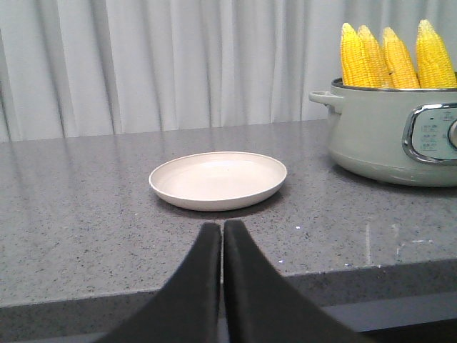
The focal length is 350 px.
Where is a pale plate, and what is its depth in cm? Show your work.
Position in the image: (221, 180)
Edge pixels: (151, 185), (285, 176)
Size in the image = sqrt((285 - 151)**2 + (185 - 176)**2) = 134 px
Actual size ~ 18.9 cm
Depth = focal length * actual size / size in the image = 350 * 18.9 / 134 = 49.4 cm
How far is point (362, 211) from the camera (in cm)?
43.3
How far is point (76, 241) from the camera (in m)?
0.403
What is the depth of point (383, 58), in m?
0.590
